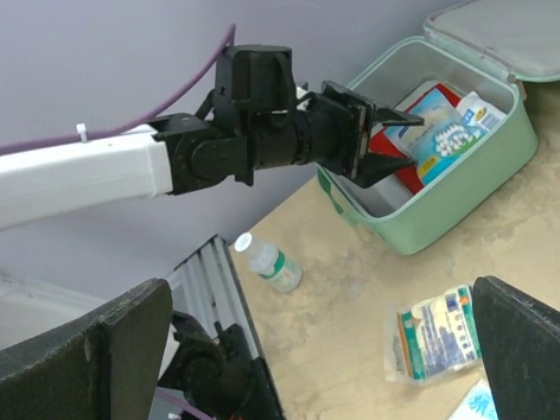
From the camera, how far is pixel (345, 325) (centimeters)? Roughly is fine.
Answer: about 61 centimeters
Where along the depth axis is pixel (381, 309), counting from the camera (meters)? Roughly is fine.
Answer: about 0.60 meters
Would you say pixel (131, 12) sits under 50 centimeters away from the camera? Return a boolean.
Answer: false
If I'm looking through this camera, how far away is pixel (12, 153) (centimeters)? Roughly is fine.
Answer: about 43 centimeters
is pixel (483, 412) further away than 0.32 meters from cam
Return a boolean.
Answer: true
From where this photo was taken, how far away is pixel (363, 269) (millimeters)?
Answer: about 644 millimeters
